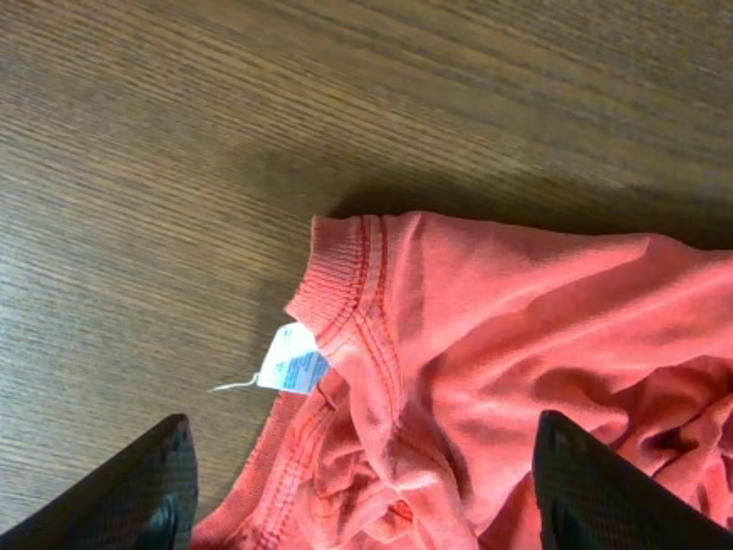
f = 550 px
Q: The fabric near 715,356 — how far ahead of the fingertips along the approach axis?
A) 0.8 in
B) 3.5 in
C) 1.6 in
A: B) 3.5 in
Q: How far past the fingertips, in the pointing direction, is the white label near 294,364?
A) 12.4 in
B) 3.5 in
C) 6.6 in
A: B) 3.5 in
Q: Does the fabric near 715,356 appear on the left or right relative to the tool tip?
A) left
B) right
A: B) right
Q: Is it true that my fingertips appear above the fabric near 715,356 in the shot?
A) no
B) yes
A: A) no
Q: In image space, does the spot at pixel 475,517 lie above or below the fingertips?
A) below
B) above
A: A) below
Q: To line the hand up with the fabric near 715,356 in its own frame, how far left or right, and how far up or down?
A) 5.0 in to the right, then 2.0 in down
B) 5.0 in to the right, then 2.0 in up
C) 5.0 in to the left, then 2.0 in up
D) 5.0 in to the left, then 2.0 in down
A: A) 5.0 in to the right, then 2.0 in down
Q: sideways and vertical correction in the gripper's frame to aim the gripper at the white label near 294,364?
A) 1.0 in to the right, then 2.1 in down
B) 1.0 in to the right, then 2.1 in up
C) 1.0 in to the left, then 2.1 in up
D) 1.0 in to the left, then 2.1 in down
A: D) 1.0 in to the left, then 2.1 in down
